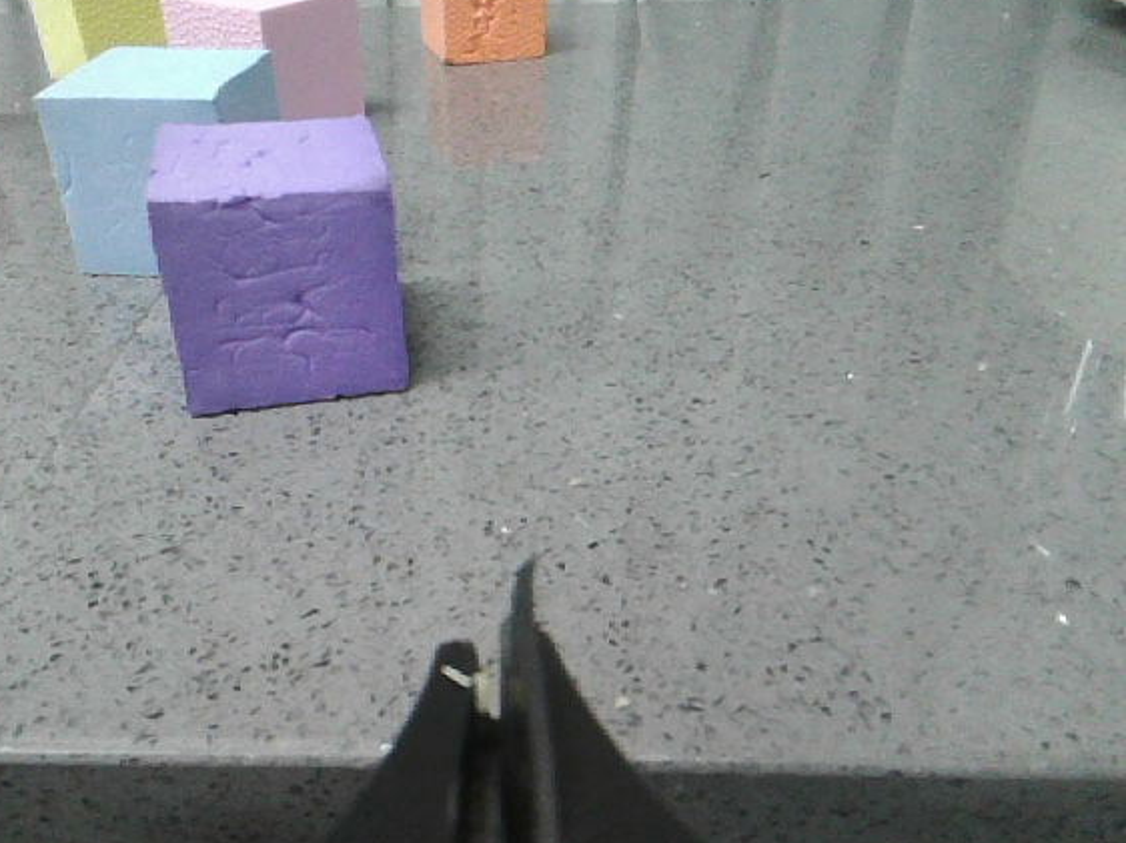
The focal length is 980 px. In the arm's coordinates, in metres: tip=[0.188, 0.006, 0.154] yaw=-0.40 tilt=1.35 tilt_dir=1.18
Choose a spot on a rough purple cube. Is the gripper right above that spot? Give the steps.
Rough purple cube: at (279, 263)
Spot straight below the gripper: below the picture
Gap right in the picture ~ -0.055 m
Gap up in the picture ~ 0.150 m
Picture right, in the arm's axes = (cos(yaw), sin(yaw)) = (cos(-0.40), sin(-0.40)) = (0.921, -0.389)
Picture up, in the arm's axes = (-sin(yaw), cos(yaw)) = (0.389, 0.921)
Move = gap right * picture right + gap up * picture up = -0.055 * (0.921, -0.389) + 0.150 * (0.389, 0.921) = (0.008, 0.160) m
Target = tip + move = (0.188, 0.006) + (0.008, 0.160) = (0.196, 0.166) m
Distance to move = sqrt(0.008**2 + 0.160**2) = 0.160 m
Lined up (within 0.02 m)? 0.160 >= 0.02, so no
